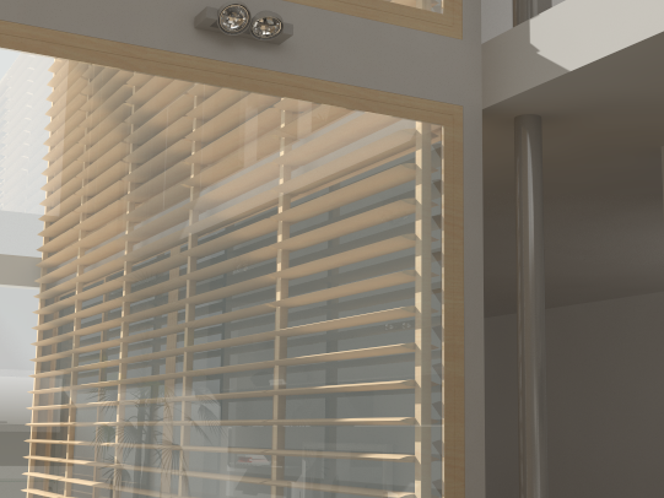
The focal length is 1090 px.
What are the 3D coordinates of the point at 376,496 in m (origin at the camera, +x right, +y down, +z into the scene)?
(0.17, 0.96, 4.24)

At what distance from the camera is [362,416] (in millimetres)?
4257

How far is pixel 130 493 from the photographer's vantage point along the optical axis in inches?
149

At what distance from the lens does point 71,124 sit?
3874 millimetres

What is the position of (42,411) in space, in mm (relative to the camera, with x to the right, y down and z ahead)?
(-980, 550, 3680)

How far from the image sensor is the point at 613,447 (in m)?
10.8

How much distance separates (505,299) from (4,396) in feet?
26.5

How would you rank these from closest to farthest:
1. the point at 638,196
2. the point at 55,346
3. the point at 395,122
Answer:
the point at 55,346 < the point at 395,122 < the point at 638,196

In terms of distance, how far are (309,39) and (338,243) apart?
0.83m

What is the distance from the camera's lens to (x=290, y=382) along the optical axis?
163 inches

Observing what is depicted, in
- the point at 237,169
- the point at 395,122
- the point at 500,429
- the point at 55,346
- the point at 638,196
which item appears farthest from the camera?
the point at 500,429

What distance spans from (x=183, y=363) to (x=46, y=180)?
2.67 ft

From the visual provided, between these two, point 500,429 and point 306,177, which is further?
point 500,429

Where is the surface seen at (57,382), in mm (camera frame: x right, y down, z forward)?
(-940, 455, 3717)

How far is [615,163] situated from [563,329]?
6.18 metres

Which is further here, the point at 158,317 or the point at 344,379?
the point at 344,379

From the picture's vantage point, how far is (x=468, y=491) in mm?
4436

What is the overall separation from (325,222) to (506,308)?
7.89 metres

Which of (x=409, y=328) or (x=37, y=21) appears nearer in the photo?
(x=37, y=21)

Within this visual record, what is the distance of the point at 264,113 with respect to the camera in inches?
167

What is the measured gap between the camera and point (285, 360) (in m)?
4.13

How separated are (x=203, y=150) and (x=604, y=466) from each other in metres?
7.90

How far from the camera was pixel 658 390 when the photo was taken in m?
10.3
